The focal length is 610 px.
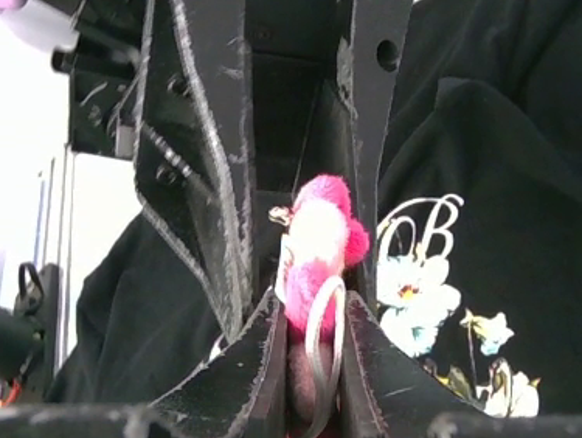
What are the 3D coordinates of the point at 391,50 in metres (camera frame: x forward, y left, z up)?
(0.182, -0.030, 0.051)

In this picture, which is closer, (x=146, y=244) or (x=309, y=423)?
(x=309, y=423)

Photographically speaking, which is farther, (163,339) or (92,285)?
(92,285)

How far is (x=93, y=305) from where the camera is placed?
538 millimetres

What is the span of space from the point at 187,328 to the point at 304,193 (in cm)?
31.5

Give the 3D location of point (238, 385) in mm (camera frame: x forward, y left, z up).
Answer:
(86, 7, -24)

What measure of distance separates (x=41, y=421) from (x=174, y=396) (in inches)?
1.99

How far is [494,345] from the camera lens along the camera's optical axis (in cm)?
28.5

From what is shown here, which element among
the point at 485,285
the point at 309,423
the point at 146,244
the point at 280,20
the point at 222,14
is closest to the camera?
the point at 309,423

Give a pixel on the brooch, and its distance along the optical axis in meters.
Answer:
(322, 236), 0.127 meters

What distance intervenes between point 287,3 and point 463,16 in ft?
0.804

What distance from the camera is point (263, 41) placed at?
193 millimetres

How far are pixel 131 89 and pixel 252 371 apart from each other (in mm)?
216

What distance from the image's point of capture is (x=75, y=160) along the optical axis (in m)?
0.778

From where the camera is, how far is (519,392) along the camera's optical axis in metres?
0.267

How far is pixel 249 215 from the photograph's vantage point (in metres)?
0.153

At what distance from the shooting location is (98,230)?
0.643m

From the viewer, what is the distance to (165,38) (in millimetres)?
180
